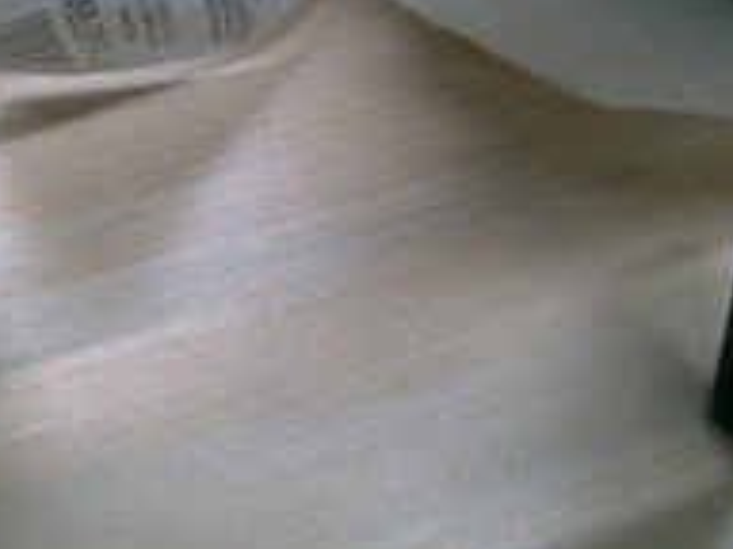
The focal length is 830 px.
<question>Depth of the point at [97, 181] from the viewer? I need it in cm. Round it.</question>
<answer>Roughly 10 centimetres from the viewpoint.</answer>
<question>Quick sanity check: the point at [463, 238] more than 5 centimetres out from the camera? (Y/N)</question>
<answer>Y</answer>
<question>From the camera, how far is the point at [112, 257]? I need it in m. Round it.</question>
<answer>The point at [112, 257] sits about 0.10 metres away.</answer>
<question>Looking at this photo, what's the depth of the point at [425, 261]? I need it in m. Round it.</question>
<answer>Depth: 0.11 metres.</answer>
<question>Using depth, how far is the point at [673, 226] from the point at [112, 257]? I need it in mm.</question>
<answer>approx 72 millimetres</answer>
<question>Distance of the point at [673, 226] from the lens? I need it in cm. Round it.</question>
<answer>It's roughly 11 centimetres from the lens.</answer>
